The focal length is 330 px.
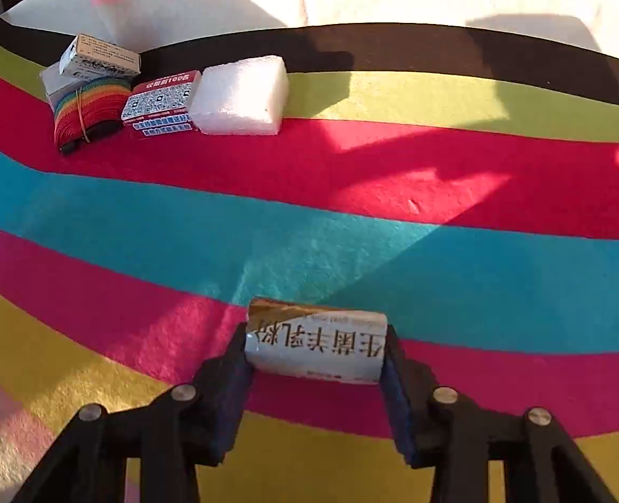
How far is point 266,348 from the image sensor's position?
0.097m

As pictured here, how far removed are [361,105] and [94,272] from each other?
189 mm

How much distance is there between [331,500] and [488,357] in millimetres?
85

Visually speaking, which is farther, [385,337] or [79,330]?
[79,330]

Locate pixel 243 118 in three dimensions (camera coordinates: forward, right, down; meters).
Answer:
(0.184, -0.040, -0.080)

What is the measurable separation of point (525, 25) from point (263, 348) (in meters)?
0.261

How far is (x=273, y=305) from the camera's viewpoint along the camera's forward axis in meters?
0.101

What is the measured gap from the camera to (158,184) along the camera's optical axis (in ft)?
0.602

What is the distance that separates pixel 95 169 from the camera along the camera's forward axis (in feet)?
0.643

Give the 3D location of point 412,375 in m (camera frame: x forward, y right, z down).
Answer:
(0.083, 0.028, 0.034)

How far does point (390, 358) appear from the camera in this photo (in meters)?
0.093

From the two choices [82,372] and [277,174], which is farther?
[277,174]

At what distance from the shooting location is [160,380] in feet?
0.378

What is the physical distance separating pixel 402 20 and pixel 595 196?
177 mm

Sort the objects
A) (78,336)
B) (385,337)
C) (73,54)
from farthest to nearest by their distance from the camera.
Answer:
(73,54), (78,336), (385,337)

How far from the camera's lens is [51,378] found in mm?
109

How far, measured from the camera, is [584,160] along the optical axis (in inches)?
5.89

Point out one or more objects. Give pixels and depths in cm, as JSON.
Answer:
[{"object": "rainbow cloth roll", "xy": [85, 111], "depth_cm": 20.0}, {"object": "striped cloth", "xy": [365, 246], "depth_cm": 15.4}, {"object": "white foam block", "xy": [239, 95], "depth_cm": 18.5}, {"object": "red printed box", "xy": [160, 98], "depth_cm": 19.2}]
